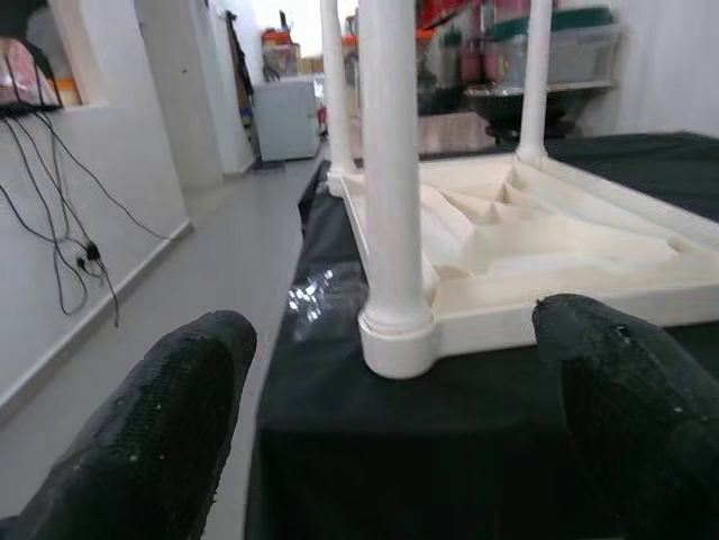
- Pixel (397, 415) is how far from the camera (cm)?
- 30.4 centimetres from the camera.
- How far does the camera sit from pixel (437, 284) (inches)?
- Close to 15.3 inches.
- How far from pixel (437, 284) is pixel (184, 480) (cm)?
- About 33.3 centimetres, straight-line.
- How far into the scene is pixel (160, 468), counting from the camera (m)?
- The depth is 0.062 metres.
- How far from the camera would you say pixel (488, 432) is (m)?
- Estimated at 0.289 metres.
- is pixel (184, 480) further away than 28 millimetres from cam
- Yes
